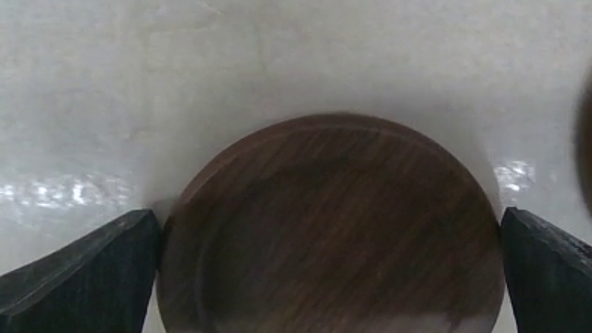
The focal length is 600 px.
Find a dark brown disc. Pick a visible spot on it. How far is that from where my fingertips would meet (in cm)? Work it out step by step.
Where the fingertips would meet: pixel (329, 224), depth ≈ 14.9 cm
Dark brown disc: pixel (331, 288), depth ≈ 14.9 cm
Ahead = object depth - fingertip depth = 14.9 - 14.9 = 0.0 cm
Right of the fingertips ≈ 0.0 cm
Down from the fingertips ≈ 1.6 cm
Total distance = sqrt(ahead^2 + right^2 + down^2) = sqrt(0.0^2 + 0.0^2 + 1.6^2) = 1.6 cm
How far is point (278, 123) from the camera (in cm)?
14.5
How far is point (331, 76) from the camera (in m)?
0.143
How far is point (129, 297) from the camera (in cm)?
12.8
